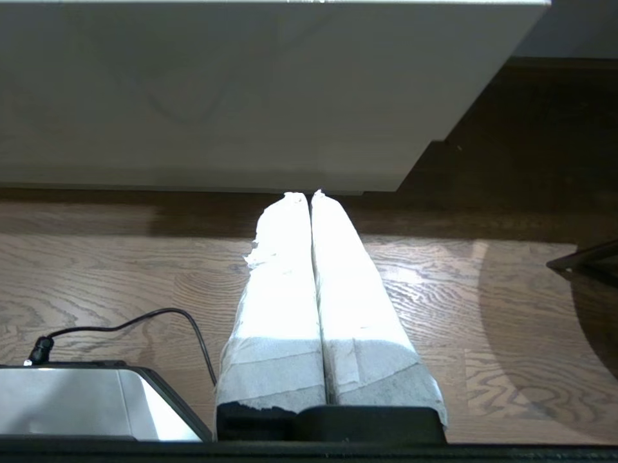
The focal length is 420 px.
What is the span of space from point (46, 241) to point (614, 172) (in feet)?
4.185

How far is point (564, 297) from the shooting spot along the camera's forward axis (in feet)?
2.970

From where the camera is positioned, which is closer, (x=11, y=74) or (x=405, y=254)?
(x=11, y=74)

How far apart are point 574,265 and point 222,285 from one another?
71.4 centimetres

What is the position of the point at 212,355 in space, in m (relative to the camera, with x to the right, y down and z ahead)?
(-0.193, 0.250, 0.820)

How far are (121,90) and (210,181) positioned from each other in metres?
0.306

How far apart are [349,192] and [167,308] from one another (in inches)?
17.75

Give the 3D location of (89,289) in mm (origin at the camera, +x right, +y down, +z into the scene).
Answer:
(-464, 124, 841)

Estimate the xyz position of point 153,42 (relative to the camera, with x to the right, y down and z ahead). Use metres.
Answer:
(-0.167, -0.204, 0.435)

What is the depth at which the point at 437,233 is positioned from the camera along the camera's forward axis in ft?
3.010

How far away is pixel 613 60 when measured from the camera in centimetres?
97.4

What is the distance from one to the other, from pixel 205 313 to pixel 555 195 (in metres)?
0.806

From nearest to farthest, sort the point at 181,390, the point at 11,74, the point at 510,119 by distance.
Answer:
1. the point at 11,74
2. the point at 181,390
3. the point at 510,119

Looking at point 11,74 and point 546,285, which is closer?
point 11,74

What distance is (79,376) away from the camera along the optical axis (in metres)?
0.564

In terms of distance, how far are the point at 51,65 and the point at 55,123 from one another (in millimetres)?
143

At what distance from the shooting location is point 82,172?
0.751 metres

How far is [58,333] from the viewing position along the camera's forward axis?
0.794 m

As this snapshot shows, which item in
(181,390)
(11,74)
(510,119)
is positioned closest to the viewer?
(11,74)

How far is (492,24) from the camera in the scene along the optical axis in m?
0.425

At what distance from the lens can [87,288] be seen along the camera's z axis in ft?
2.762

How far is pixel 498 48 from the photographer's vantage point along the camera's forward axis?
0.460 metres

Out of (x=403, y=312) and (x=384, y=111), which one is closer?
(x=384, y=111)
